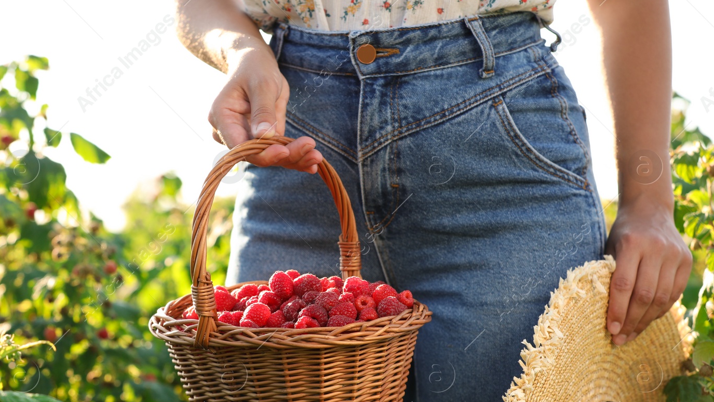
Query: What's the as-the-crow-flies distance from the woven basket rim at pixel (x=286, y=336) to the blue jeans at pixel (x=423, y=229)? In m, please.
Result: About 0.216 meters
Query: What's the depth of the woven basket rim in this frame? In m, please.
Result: About 0.714 meters
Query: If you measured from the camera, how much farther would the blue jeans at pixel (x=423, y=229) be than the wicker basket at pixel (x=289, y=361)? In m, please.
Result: About 0.130 meters
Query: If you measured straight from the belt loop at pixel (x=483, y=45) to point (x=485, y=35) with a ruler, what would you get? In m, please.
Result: About 0.013 meters
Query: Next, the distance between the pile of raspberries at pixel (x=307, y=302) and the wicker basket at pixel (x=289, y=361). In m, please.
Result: About 0.080 meters
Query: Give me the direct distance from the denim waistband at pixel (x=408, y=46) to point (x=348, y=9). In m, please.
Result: About 0.079 meters
